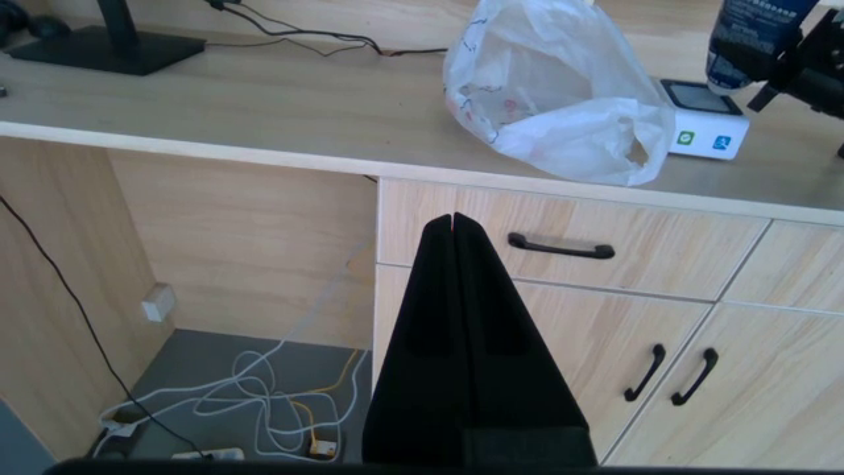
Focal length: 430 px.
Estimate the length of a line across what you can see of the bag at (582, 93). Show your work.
Physical size ≈ 27.4 cm
Edges: (456, 42), (673, 130)
Size in the image = sqrt((673 - 456)^2 + (130 - 42)^2) = 234 px
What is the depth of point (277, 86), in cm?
64.9
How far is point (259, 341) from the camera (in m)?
1.49
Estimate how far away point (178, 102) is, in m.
0.56
